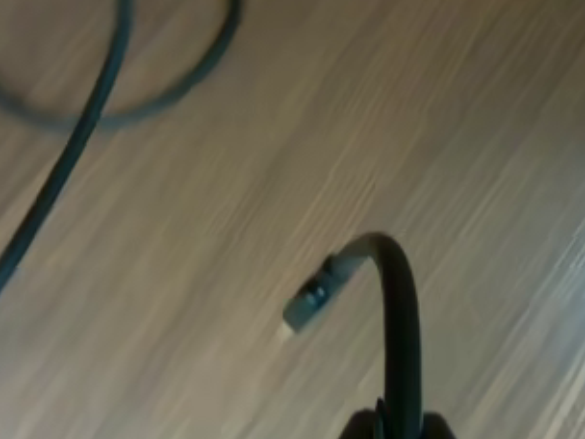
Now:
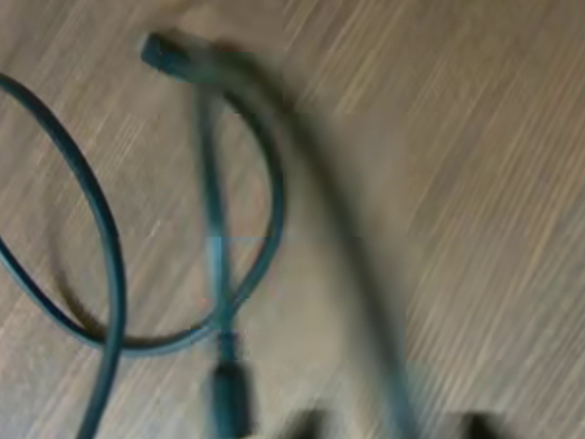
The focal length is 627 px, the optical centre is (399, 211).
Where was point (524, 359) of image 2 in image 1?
[455, 142]
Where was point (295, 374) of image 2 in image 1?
[253, 149]
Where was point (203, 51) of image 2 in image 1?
out of view
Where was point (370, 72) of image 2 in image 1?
out of view
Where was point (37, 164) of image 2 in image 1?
out of view
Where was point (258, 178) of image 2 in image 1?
out of view
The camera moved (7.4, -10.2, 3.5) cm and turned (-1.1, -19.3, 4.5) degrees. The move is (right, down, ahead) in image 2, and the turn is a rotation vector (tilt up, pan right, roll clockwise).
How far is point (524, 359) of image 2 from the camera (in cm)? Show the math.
Same point in image 1: (455, 142)
Lens distortion: small
Without the rotation = (455, 142) rotated by (1.1, 19.3, -4.5) degrees = (677, 109)
Shift in y = 109 − 359 = -250 px
Pixels from centre = 109 − 211 = -102 px
Depth = (focal length × move down − pixels from centre × move ahead) ÷ shift = (627 × (-10.2) − (-102) × 3.5) ÷ (-250) = (-6395.4 − (-357)) ÷ (-250) = -6038.4 ÷ (-250) = 24.2 cm
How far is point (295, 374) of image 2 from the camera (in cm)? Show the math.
Same point in image 1: (253, 149)
Lens distortion: small
Without the rotation = (253, 149) rotated by (1.1, 19.3, -4.5) degrees = (462, 141)
Shift in y = 141 − 374 = -233 px
Pixels from centre = 141 − 211 = -70 px
Depth = (focal length × move down − pixels from centre × move ahead) ÷ shift = (627 × (-10.2) − (-70) × 3.5) ÷ (-233) = (-6395.4 − (-245)) ÷ (-233) = -6150.4 ÷ (-233) = 26.4 cm
